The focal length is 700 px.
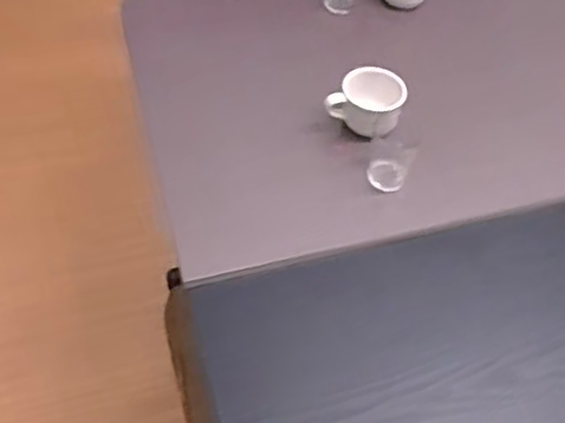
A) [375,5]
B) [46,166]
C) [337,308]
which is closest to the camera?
[337,308]

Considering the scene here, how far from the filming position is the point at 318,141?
1.036 meters

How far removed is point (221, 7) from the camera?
119.2 centimetres

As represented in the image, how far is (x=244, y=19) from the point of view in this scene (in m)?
1.193

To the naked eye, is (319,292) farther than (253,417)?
Yes

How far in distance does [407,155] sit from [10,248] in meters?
1.181

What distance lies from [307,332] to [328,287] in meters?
0.064

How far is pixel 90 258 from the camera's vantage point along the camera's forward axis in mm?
1777

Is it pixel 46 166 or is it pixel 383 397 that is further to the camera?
pixel 46 166

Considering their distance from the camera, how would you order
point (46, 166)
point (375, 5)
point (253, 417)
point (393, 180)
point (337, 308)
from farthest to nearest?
point (46, 166) > point (375, 5) > point (393, 180) > point (337, 308) > point (253, 417)

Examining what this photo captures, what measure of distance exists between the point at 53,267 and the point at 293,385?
43.89 inches

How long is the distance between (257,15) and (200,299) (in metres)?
0.565

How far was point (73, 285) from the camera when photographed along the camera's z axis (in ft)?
5.684

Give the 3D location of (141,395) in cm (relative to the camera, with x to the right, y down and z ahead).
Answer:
(-29.2, 38.7, 154.8)

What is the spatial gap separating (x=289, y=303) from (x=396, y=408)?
0.570ft

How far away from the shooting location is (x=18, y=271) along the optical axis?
1762 mm

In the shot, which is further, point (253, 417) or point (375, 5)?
point (375, 5)

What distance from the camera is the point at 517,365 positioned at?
0.806 meters

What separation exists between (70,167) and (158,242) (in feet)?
1.056

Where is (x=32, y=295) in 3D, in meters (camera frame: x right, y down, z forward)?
(-0.573, 0.194, 1.723)

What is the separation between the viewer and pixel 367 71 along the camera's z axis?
100.0 centimetres

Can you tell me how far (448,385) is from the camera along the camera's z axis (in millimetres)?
791

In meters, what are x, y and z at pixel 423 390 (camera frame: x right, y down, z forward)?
(0.161, 0.203, 0.789)
